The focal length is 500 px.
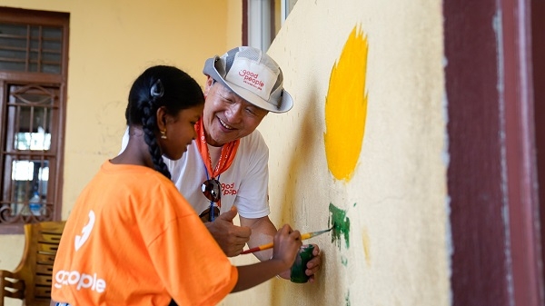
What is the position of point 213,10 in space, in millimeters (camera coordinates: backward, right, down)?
(-3568, -422, -1011)

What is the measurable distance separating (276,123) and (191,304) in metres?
1.04

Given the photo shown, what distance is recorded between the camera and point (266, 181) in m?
1.51

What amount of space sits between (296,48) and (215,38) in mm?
2135

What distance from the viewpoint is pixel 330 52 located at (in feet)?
3.78

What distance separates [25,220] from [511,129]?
3.26m

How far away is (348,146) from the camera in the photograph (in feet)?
3.25

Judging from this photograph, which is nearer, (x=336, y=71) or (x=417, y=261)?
(x=417, y=261)

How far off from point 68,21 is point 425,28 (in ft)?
10.6

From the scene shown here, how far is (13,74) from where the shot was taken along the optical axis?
3256mm

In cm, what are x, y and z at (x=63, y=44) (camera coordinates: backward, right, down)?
(-338, -141, -73)

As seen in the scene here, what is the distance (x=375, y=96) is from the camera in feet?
2.78

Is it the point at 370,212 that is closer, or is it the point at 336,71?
the point at 370,212

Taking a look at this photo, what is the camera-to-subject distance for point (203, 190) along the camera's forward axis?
139 centimetres

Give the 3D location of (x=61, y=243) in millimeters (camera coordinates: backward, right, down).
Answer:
(-1002, -420, 181)

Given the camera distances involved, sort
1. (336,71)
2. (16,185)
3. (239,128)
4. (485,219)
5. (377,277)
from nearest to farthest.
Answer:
(485,219)
(377,277)
(336,71)
(239,128)
(16,185)

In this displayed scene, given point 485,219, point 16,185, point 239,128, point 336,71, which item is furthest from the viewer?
point 16,185

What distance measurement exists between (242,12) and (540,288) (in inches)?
102

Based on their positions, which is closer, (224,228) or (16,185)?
(224,228)

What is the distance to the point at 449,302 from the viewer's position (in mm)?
619

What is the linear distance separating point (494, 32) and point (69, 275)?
80cm

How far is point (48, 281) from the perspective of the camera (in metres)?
2.75

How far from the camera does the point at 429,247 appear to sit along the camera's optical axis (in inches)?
26.0
